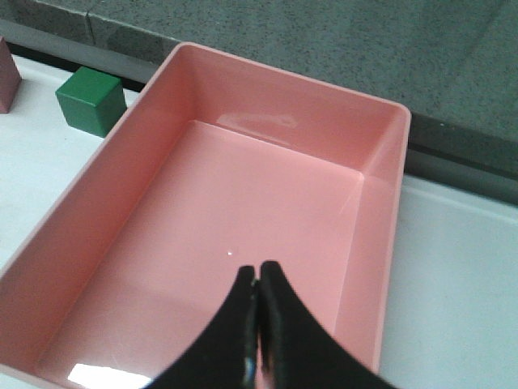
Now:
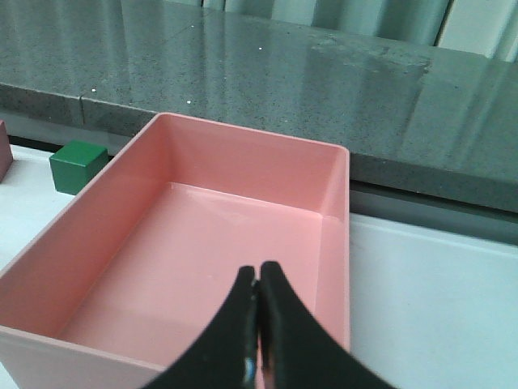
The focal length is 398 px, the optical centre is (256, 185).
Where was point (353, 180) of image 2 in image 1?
[410, 143]
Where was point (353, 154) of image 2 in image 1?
[415, 115]
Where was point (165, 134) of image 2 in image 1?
[188, 67]
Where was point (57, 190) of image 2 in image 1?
[68, 124]
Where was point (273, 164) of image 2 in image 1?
[314, 116]
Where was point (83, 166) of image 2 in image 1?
[94, 106]
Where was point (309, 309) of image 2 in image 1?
[335, 299]
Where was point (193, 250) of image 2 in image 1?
[213, 216]
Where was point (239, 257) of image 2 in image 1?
[264, 227]
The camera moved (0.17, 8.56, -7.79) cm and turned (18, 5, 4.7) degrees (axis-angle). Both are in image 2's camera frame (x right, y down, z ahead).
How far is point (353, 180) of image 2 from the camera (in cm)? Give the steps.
Same point in image 1: (410, 143)
Lens distortion: small
With the camera's turn undone = (410, 143) rotated by (-18, -5, -4.7) degrees = (374, 258)
Disparity in y = 258 - 180 = 78 px
Pixels from centre = 258 - 185 = 73 px
Depth = (focal length * move down - pixels from centre * move ahead) / disparity = (398 * 8.56 - 73 * (-7.79)) / 78 = (3406.88 - (-568.67)) / 78 = 3975.55 / 78 = 51.0 cm
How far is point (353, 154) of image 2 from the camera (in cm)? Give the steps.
Same point in image 1: (415, 115)
Lens distortion: small
With the camera's turn undone = (415, 115) rotated by (-18, -5, -4.7) degrees = (374, 230)
Disparity in y = 230 - 154 = 76 px
Pixels from centre = 230 - 185 = 45 px
Depth = (focal length * move down - pixels from centre * move ahead) / disparity = (398 * 8.56 - 45 * (-7.79)) / 76 = (3406.88 - (-350.55)) / 76 = 3757.43 / 76 = 49.4 cm
